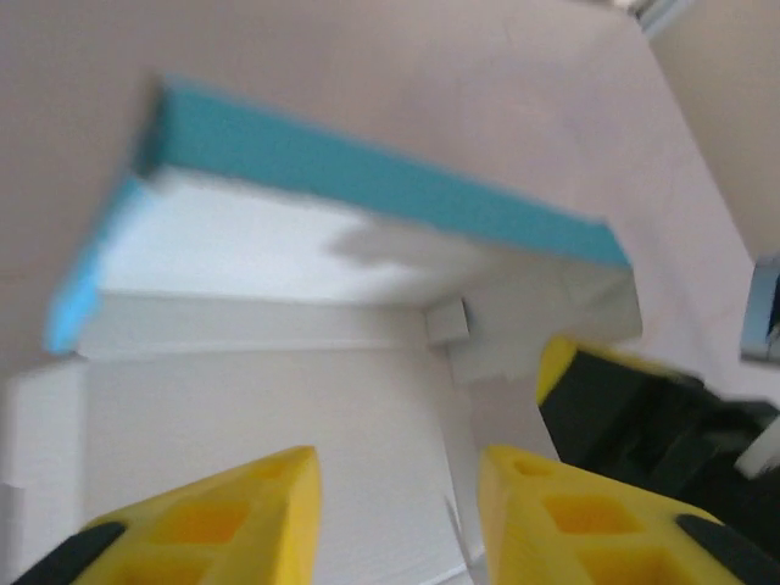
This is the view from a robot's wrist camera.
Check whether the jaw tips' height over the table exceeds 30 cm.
no
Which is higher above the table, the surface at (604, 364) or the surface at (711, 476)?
surface at (711, 476)
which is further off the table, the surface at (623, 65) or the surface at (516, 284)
surface at (516, 284)
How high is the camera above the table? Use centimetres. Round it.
27
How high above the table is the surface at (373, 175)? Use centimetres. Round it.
16
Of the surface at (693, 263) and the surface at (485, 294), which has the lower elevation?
surface at (693, 263)
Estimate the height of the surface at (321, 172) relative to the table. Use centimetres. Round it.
17
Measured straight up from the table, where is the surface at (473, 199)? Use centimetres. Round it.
15
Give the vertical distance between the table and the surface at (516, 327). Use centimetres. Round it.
6
